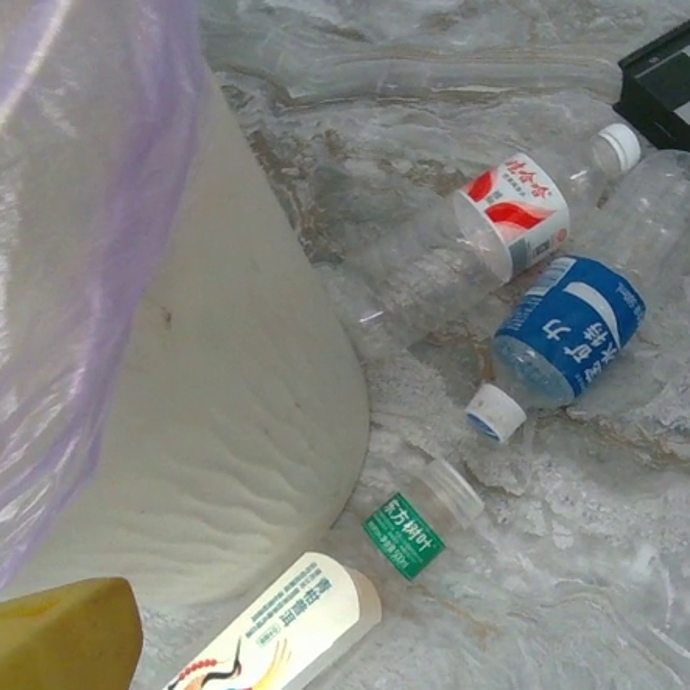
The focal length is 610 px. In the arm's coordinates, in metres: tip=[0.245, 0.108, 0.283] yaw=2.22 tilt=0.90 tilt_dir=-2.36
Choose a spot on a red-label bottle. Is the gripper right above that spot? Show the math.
Red-label bottle: at (513, 203)
Going straight down, the gripper lands at: (526, 646)
Gap right in the image ≈ 0.016 m, after correcting for the viewing angle (in raw pixels, the point is left of the landing spot)
Gap up in the image ≈ 0.246 m
Image right, in the arm's axes = (cos(yaw), sin(yaw)) = (cos(2.22), sin(2.22)) = (-0.605, 0.797)
Image up, in the arm's axes = (-sin(yaw), cos(yaw)) = (-0.797, -0.605)
Move = gap right · image right + gap up · image up = 0.016 · (-0.605, 0.797) + 0.246 · (-0.797, -0.605) = (-0.206, -0.136) m
Goal = tip + move = (0.245, 0.108) + (-0.206, -0.136) = (0.039, -0.028) m
Distance to move = √((-0.206)² + (-0.136)²) = 0.247 m
Lined up (within 0.02 m)? 0.247 ≥ 0.02, so no
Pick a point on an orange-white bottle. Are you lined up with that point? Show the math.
Orange-white bottle: at (268, 654)
Going straight down, the gripper lands at: (526, 646)
Gap right in the image ≈ -0.121 m
Gap up in the image ≈ -0.002 m
Image right, in the arm's axes = (cos(yaw), sin(yaw)) = (cos(2.22), sin(2.22)) = (-0.605, 0.797)
Image up, in the arm's axes = (-sin(yaw), cos(yaw)) = (-0.797, -0.605)
Move = gap right · image right + gap up · image up = -0.121 · (-0.605, 0.797) + (-0.002) · (-0.797, -0.605) = (0.075, -0.095) m
Goal = tip + move = (0.245, 0.108) + (0.075, -0.095) = (0.320, 0.013) m
Distance to move = √(0.075² + (-0.095)²) = 0.121 m
Lined up (within 0.02 m)? 0.121 ≥ 0.02, so no
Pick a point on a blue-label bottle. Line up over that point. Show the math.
Blue-label bottle: at (575, 323)
Going straight down, the gripper lands at: (526, 646)
Gap right in the image ≈ 0.041 m
Gap up in the image ≈ 0.156 m
Image right, in the arm's axes = (cos(yaw), sin(yaw)) = (cos(2.22), sin(2.22)) = (-0.605, 0.797)
Image up, in the arm's axes = (-sin(yaw), cos(yaw)) = (-0.797, -0.605)
Move = gap right · image right + gap up · image up = 0.041 · (-0.605, 0.797) + 0.156 · (-0.797, -0.605) = (-0.149, -0.062) m
Goal = tip + move = (0.245, 0.108) + (-0.149, -0.062) = (0.096, 0.046) m
Distance to move = √((-0.149)² + (-0.062)²) = 0.161 m
Lined up before the move (within 0.02 m)? 0.161 ≥ 0.02, so no
